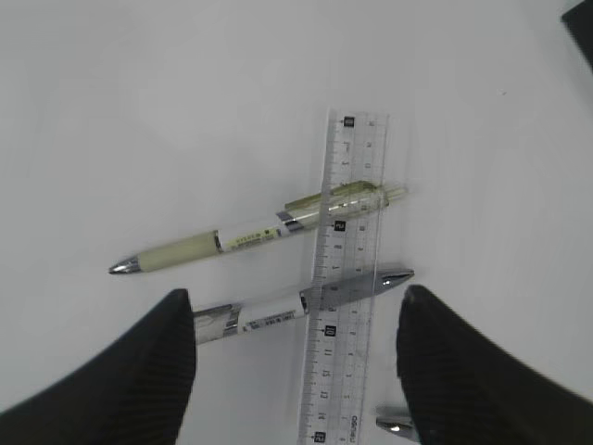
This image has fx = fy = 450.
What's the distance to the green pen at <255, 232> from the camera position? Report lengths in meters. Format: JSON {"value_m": 0.220}
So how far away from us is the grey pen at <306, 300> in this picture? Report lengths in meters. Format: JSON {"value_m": 0.221}
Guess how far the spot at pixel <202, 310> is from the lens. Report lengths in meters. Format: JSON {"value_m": 0.228}
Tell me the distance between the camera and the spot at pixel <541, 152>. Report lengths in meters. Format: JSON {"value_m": 0.229}
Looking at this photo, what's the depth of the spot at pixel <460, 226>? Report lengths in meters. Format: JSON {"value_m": 0.228}
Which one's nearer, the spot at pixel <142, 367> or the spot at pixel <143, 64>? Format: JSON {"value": "spot at pixel <142, 367>"}
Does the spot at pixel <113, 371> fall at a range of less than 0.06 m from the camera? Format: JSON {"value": false}
